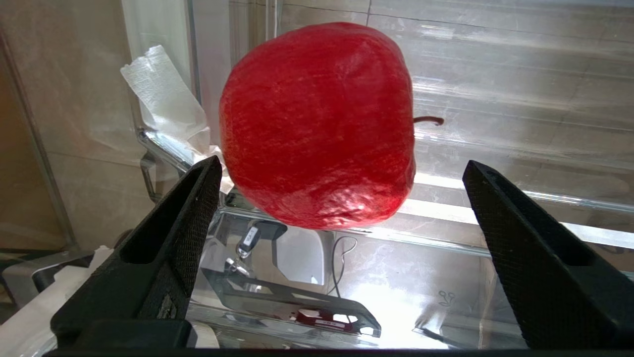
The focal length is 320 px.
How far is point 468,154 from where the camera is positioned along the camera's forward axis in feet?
3.16

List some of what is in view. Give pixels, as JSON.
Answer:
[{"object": "apple", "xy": [317, 124]}]

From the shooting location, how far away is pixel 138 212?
4.225 feet
